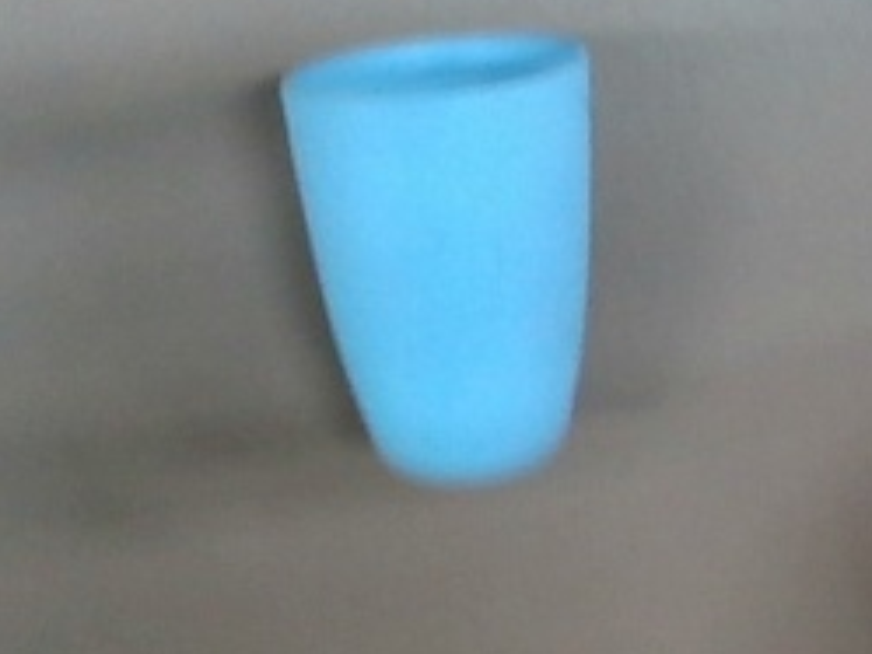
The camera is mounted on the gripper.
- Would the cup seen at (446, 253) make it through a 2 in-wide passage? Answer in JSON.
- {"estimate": false}
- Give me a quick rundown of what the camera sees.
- A single light blue cup sits against a plain grey-brown background. The image is soft and blurry, with faint shadows around the cup. Nothing else is clearly identifiable.
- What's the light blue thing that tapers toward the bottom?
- It's a plain cup with no handle.
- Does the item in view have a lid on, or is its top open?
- Its top is open, with no lid on it.
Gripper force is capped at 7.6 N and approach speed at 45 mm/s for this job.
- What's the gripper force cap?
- The gripper force cap is 7.6 N.
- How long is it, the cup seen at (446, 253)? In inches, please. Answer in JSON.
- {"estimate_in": 4.8}
